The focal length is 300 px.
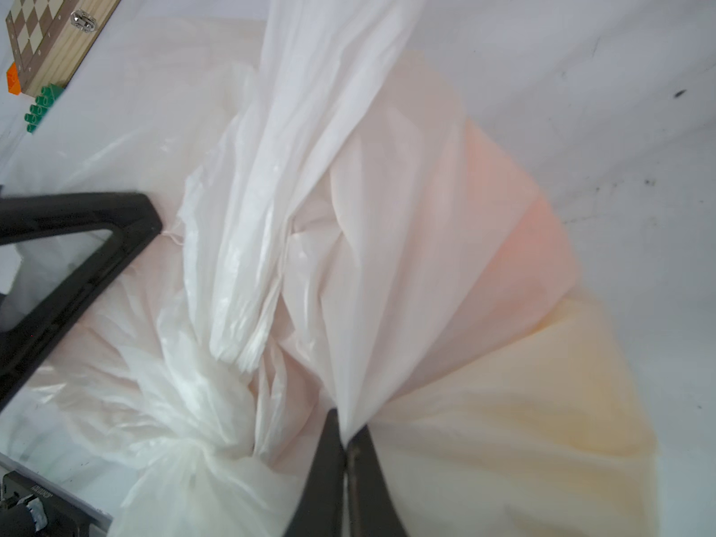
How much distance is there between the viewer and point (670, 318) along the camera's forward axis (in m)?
0.145

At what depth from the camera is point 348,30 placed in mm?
66

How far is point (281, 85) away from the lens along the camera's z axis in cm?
7.2

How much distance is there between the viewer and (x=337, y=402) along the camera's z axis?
3.52 inches

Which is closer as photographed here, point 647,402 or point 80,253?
point 80,253

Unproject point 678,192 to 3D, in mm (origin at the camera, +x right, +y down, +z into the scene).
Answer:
(145, -32, 142)

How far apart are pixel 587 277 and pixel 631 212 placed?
34 millimetres

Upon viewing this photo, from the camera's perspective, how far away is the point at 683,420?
14.5 centimetres

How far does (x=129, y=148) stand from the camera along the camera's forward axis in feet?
0.321

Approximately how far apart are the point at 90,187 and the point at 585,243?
0.704ft

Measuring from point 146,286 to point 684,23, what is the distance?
25.2cm

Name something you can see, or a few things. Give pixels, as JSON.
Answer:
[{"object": "fruit", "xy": [533, 233]}, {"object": "knot", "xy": [197, 419]}]

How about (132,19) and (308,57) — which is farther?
(132,19)

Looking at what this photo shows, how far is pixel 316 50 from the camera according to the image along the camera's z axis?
67 millimetres

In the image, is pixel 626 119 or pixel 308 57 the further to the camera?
pixel 626 119

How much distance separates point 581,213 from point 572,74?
6.7 centimetres

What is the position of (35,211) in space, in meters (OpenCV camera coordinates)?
(-0.094, -0.015, 0.082)

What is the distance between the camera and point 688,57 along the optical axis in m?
0.139
